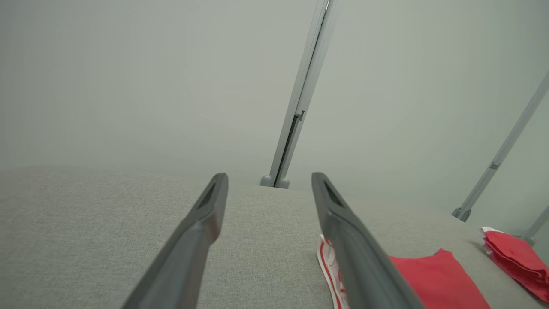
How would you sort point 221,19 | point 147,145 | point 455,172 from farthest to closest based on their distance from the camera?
point 455,172
point 147,145
point 221,19

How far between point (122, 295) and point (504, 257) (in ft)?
2.01

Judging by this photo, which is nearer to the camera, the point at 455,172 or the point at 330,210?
the point at 330,210

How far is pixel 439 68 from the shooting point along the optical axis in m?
0.72

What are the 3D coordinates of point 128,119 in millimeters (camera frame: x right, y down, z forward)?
(-441, -138, 618)

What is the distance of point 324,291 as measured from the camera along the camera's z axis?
0.24 m

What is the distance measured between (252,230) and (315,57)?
56.4 cm

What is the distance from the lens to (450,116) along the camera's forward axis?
803 mm

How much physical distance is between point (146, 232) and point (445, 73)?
3.256ft

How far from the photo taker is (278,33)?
594mm

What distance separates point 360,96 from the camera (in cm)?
71.5

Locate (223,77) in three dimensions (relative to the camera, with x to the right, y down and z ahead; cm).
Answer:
(-15.2, -25.8, 61.8)

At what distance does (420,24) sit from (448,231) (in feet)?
2.08

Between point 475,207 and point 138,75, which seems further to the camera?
point 475,207

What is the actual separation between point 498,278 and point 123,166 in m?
0.97

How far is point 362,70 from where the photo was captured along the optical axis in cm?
67.9

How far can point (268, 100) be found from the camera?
66.9 cm

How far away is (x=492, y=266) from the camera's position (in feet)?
1.23

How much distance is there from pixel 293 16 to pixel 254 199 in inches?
20.81

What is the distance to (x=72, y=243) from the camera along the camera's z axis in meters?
0.22

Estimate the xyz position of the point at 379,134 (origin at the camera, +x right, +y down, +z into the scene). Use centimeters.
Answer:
(39.5, -11.5, 78.6)

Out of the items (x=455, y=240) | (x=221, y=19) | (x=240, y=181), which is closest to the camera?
(x=455, y=240)
